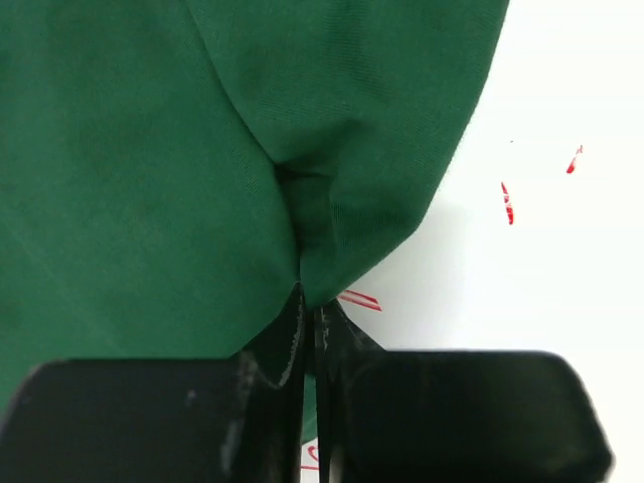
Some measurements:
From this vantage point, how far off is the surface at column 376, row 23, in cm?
About 11.6 centimeters.
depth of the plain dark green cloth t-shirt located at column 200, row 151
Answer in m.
About 0.146 meters.
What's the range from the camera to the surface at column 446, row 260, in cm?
About 14.4 centimeters.
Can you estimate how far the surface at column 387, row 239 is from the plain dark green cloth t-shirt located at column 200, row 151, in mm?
About 76 millimeters.
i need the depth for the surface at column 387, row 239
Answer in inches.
About 5.2 inches.
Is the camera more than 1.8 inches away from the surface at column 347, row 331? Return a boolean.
True
